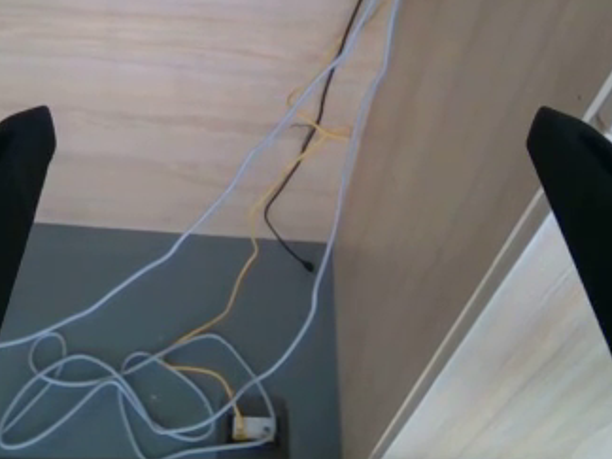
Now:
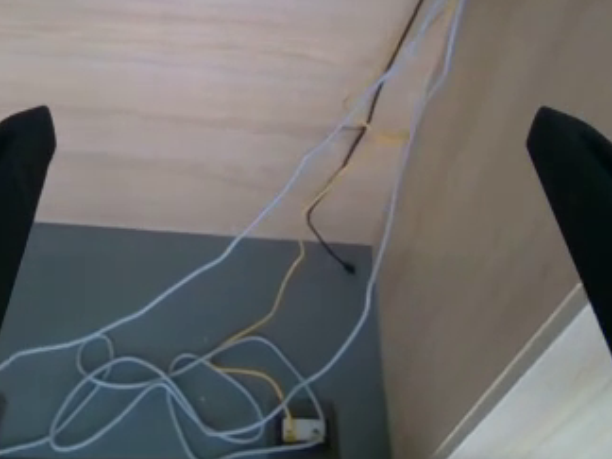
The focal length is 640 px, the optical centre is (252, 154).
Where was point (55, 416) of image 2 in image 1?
[4, 414]
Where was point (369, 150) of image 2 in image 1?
[318, 147]
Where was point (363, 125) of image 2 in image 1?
[309, 122]
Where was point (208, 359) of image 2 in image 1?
[161, 357]
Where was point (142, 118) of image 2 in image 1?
[93, 114]
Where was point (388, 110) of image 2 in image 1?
[335, 107]
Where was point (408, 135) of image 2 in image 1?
[359, 131]
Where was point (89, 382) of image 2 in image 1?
[40, 380]
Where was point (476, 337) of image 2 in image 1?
[408, 333]
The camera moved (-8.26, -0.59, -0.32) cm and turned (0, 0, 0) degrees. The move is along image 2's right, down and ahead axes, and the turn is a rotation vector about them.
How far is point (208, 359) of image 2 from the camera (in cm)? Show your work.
In image 1: (161, 357)
Lens distortion: small
Without the rotation = (161, 357) rotated by (0, 0, 0) degrees = (161, 357)
Parallax in x = 161 - 208 = -47 px
Pixels from centre = 161 - 252 = -91 px
Depth = (focal length * move right - pixels from centre * move ahead) / parallax = (640 * (-8.26) - (-91) * (-0.32)) / (-47) = (-5286.4 - 29.12) / (-47) = -5315.52 / (-47) = 113.1 cm
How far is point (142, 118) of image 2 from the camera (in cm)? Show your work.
In image 1: (93, 114)
Lens distortion: small
Without the rotation = (93, 114) rotated by (0, 0, 0) degrees = (93, 114)
Parallax in x = 93 - 142 = -49 px
Pixels from centre = 93 - 252 = -159 px
Depth = (focal length * move right - pixels from centre * move ahead) / parallax = (640 * (-8.26) - (-159) * (-0.32)) / (-49) = (-5286.4 - 50.88) / (-49) = -5337.28 / (-49) = 108.9 cm
